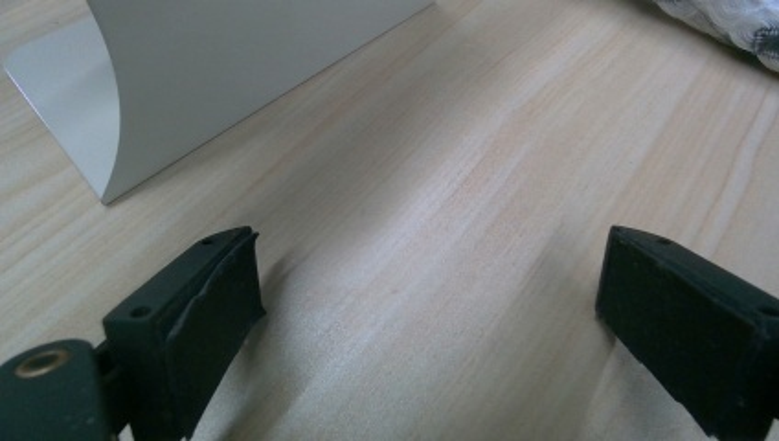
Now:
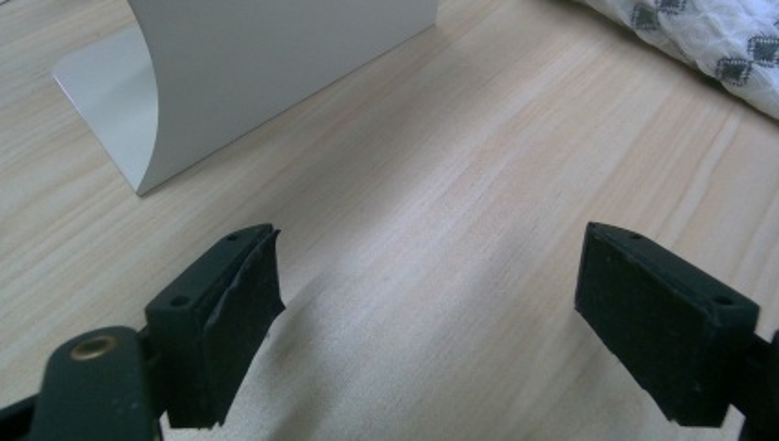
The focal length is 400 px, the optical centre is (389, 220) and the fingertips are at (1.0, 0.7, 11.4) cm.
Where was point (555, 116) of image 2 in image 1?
[575, 100]
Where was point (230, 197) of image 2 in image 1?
[211, 202]
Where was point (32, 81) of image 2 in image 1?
out of view
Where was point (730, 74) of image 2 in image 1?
[769, 46]
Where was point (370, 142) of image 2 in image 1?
[369, 134]
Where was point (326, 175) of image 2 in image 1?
[320, 173]
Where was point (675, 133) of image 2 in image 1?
[709, 114]
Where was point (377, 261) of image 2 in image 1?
[383, 273]
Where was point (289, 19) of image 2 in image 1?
out of view
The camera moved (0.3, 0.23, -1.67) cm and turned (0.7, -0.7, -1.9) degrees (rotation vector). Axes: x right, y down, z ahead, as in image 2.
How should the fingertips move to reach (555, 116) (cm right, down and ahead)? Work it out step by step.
Match in image 1: (575, 100)
Lens distortion: small
Without the rotation = (575, 100) rotated by (-0.7, 0.7, 1.9) degrees = (584, 111)
Parallax in x = 584 - 555 = 29 px
Pixels from centre = 584 - 389 = 195 px
Depth = (focal length * move right - pixels from centre * move ahead) / parallax = (400 * 0.3 - 195 * (-1.67)) / 29 = (120 - (-325.65)) / 29 = 445.65 / 29 = 15.4 cm
Right of the camera = (x - centre x) * depth / focal length = (555 - 389) * 15.4 / 400 = 6.4 cm
Down from the camera = (y - centre y) * depth / focal length = (116 - 220) * 15.4 / 400 = -4.0 cm
From the fingertips = (right, down, depth) - fingertips = (6.4, -4.0, 15.4) - (1.0, 0.7, 11.4) = (5.4, -4.7, 4.0) cm
If I closed now, would that point be between the fingertips? no
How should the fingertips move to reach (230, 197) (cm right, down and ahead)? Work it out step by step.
Match in image 1: (211, 202)
Lens distortion: small
Without the rotation = (211, 202) rotated by (-0.7, 0.7, 1.9) degrees = (218, 201)
Parallax in x = 218 - 230 = -12 px
Pixels from centre = 218 - 389 = -171 px
Depth = (focal length * move right - pixels from centre * move ahead) / parallax = (400 * 0.3 - (-171) * (-1.67)) / (-12) = (120 - 285.57) / (-12) = -165.57 / (-12) = 13.8 cm
Right of the camera = (x - centre x) * depth / focal length = (230 - 389) * 13.8 / 400 = -5.5 cm
Down from the camera = (y - centre y) * depth / focal length = (197 - 220) * 13.8 / 400 = -0.8 cm
From the fingertips = (right, down, depth) - fingertips = (-5.5, -0.8, 13.8) - (1.0, 0.7, 11.4) = (-6.5, -1.5, 2.4) cm
If I closed now, would that point be between the fingertips? no
